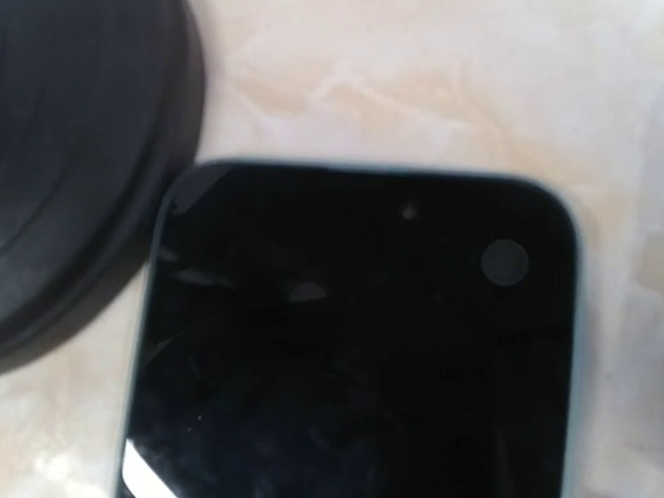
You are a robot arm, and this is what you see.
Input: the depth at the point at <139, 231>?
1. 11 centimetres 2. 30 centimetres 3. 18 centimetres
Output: 1.
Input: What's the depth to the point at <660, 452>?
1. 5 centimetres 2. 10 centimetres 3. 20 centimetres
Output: 2.
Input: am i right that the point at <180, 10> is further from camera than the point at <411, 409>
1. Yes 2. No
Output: 1.
